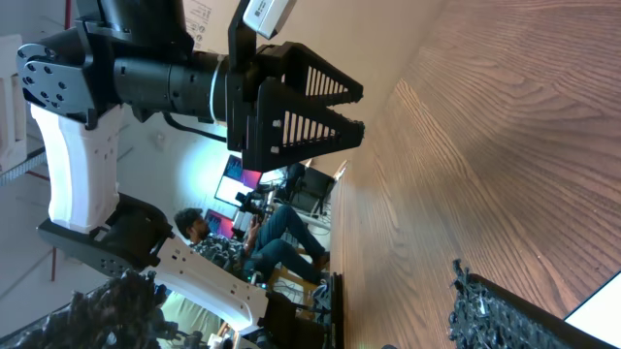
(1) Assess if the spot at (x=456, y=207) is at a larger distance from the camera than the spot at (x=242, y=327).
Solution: No.
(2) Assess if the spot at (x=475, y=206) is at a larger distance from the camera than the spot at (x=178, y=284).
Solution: No.
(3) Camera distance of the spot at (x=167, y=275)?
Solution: Approx. 17.4 in.
